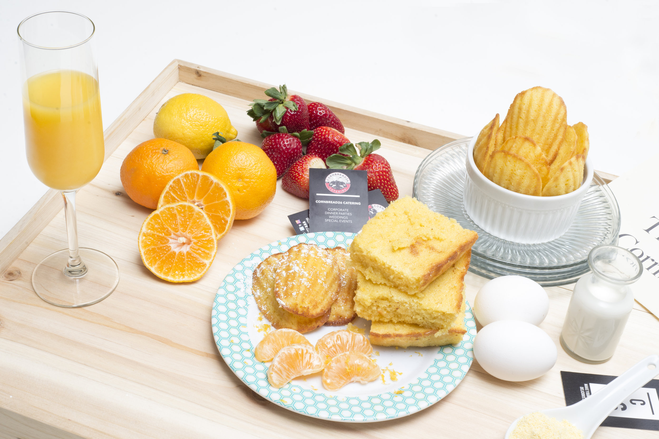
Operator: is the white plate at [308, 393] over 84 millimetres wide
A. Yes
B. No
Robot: A. Yes
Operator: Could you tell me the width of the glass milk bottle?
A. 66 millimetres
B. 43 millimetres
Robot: B. 43 millimetres
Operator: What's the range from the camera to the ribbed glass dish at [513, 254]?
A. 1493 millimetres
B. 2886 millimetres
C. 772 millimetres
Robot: C. 772 millimetres
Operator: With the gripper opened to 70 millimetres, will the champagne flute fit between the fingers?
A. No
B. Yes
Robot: B. Yes
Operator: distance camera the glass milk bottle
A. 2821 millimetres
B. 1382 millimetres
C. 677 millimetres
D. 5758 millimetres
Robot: C. 677 millimetres
